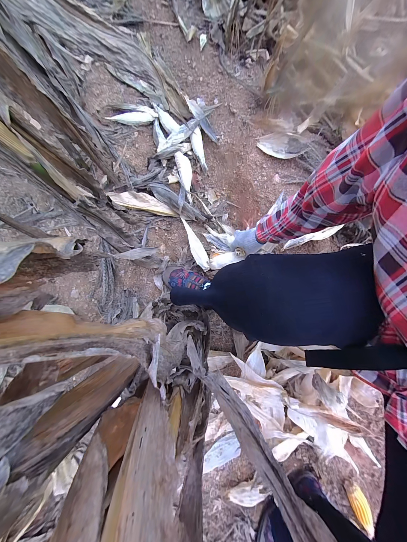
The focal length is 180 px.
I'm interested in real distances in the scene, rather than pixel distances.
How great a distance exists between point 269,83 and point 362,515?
147.5 centimetres

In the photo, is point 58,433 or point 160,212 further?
point 160,212

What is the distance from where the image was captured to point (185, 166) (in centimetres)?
73.6

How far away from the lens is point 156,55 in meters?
0.834

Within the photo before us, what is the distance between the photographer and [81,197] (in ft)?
1.063

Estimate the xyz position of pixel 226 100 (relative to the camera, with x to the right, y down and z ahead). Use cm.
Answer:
(9.4, -69.7, 75.6)

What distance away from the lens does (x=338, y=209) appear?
28.4 centimetres

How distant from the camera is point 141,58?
251mm

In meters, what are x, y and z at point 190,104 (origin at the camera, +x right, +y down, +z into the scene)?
(-0.053, -0.678, 0.752)

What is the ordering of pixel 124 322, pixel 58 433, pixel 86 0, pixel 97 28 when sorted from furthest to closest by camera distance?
pixel 86 0
pixel 97 28
pixel 124 322
pixel 58 433

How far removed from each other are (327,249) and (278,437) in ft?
1.948

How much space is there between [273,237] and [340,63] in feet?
2.539

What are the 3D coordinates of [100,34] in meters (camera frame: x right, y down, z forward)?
(-0.123, -0.284, 0.221)

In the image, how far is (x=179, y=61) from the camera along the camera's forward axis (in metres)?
0.817

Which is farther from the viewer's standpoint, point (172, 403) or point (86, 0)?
point (86, 0)

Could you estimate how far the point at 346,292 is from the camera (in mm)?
286

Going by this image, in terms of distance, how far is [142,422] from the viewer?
0.393 feet

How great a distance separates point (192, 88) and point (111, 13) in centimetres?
63.9

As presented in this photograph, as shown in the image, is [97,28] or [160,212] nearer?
[97,28]

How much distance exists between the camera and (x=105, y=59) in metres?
0.237

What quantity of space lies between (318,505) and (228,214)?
896 millimetres

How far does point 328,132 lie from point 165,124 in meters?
0.649

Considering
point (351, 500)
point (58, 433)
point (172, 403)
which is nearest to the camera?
point (58, 433)
